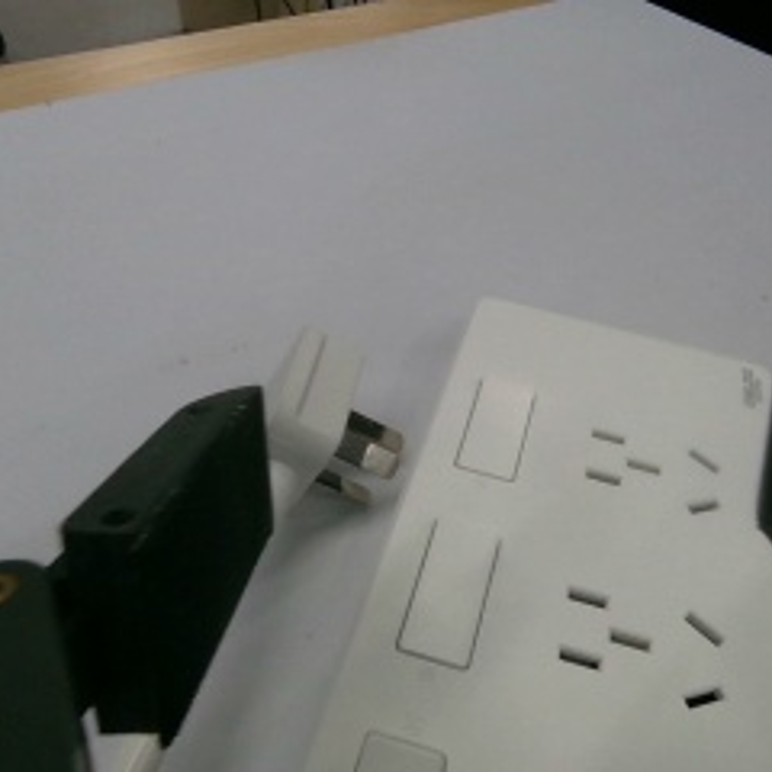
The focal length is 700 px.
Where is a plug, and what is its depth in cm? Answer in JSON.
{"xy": [316, 429], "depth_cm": 15.0}
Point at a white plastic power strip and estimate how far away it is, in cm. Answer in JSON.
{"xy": [577, 632], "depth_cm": 13.2}
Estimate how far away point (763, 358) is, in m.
0.234
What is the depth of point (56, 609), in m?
0.067
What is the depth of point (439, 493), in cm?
15.1
